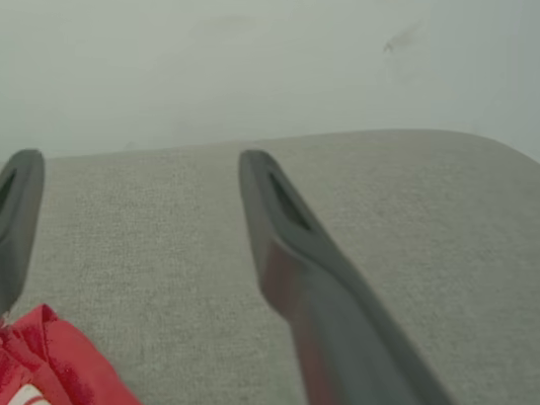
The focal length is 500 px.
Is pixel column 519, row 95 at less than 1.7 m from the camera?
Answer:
Yes.
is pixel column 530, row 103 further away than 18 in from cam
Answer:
Yes.
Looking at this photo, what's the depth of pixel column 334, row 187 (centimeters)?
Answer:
39.2 cm.
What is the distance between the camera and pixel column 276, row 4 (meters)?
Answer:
0.579 m.
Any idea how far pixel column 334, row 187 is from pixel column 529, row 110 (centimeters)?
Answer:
47.1 cm.
